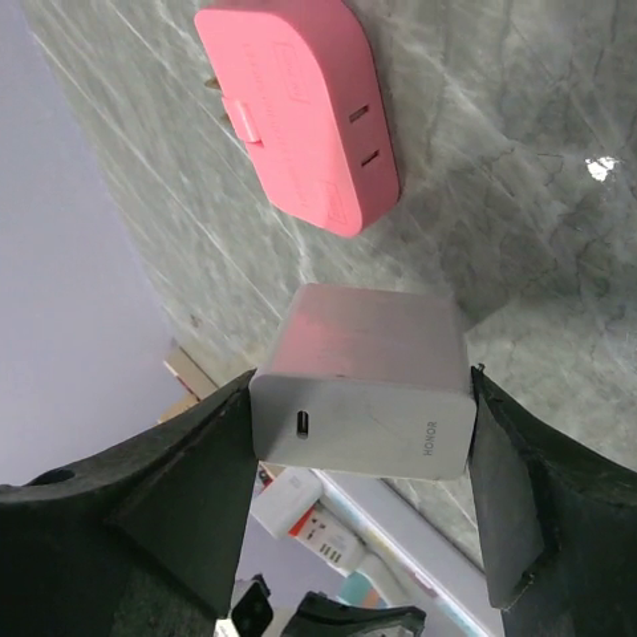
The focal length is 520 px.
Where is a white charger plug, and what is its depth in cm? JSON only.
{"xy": [360, 390], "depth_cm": 12.3}
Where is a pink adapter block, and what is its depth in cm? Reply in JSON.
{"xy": [291, 60], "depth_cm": 12.1}
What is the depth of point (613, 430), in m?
0.158
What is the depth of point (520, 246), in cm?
13.4
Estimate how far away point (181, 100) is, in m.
0.218
